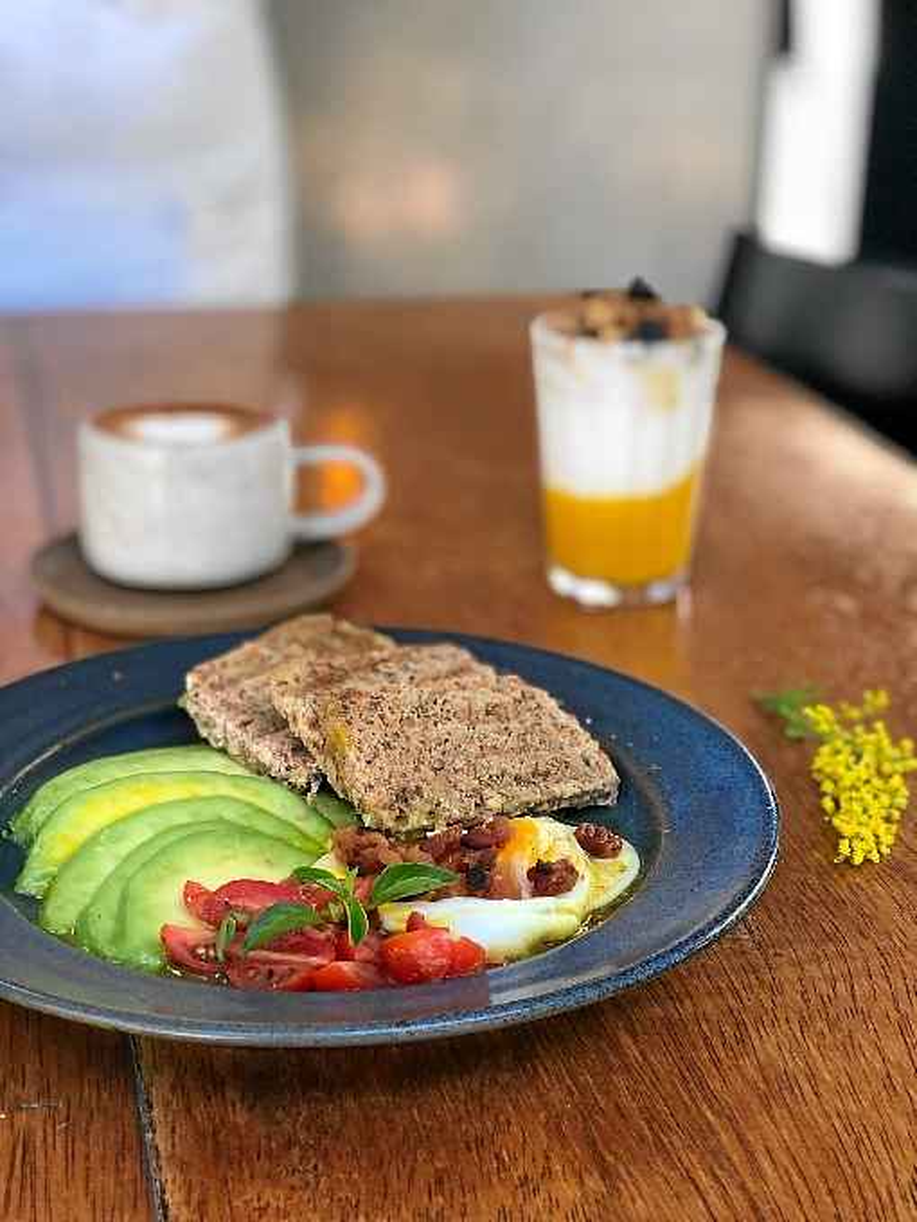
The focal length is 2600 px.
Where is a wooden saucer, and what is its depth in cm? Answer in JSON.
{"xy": [187, 606], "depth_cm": 100.5}
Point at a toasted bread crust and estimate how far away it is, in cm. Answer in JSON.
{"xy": [441, 739], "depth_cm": 81.9}
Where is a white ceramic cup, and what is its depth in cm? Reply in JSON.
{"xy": [202, 493], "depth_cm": 101.2}
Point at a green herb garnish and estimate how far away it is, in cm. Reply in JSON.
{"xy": [382, 888], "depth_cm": 74.0}
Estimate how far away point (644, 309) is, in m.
1.019
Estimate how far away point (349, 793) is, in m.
0.807
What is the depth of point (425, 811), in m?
0.797
